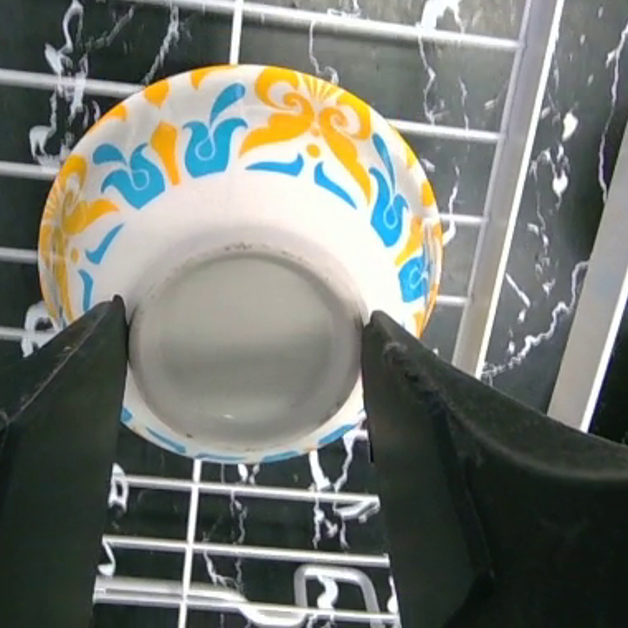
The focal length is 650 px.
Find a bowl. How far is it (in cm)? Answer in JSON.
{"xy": [252, 207], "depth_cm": 14.0}
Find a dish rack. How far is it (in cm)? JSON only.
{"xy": [189, 577], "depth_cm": 29.4}
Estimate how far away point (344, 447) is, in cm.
27.6
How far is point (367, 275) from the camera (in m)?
0.145
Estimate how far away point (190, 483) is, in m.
0.278
